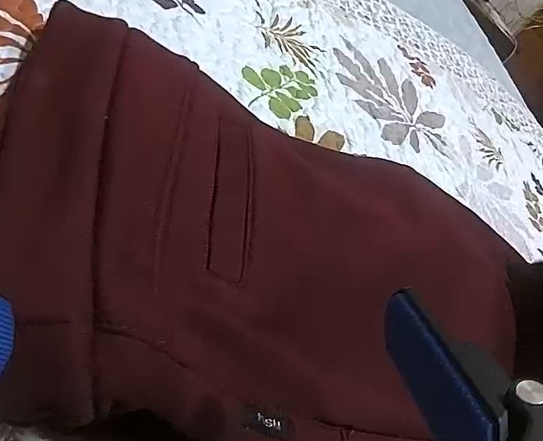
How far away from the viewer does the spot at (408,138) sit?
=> 47.8 cm
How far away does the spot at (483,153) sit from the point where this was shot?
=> 59.0 cm
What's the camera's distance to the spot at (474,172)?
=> 53.6 cm
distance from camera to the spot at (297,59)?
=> 44.8 cm
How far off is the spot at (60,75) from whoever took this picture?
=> 19.1 cm
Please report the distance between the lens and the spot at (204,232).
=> 20.2 cm
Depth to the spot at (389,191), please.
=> 33.1 cm
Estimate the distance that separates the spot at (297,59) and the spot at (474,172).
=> 25.7 cm
